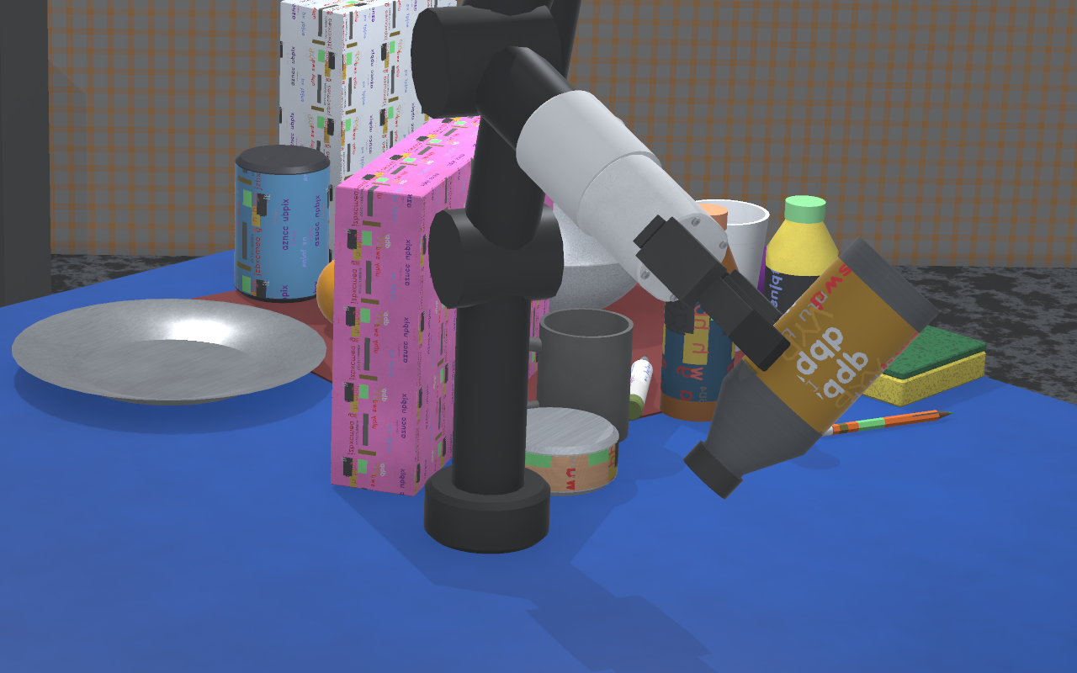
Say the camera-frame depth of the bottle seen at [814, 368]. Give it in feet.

5.2 feet.

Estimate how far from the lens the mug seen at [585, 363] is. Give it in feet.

7.1 feet.

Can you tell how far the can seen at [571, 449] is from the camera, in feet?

6.9 feet.

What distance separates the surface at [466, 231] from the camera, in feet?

6.4 feet.

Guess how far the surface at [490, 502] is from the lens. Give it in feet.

6.5 feet.

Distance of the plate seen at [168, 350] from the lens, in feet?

7.7 feet.

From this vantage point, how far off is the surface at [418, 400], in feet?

6.8 feet.

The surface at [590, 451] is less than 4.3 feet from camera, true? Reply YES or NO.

NO.

